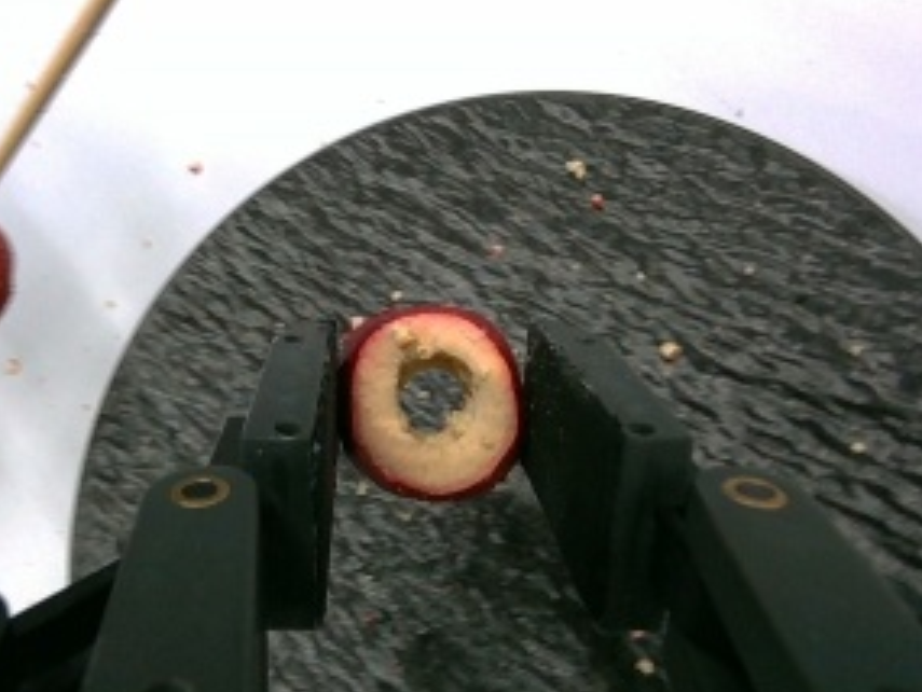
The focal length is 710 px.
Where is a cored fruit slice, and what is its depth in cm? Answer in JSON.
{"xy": [444, 464], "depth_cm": 8.4}
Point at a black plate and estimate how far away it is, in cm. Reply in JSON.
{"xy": [845, 383], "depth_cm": 14.4}
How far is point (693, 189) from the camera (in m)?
0.169
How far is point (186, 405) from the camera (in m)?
0.192
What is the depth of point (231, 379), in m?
0.193
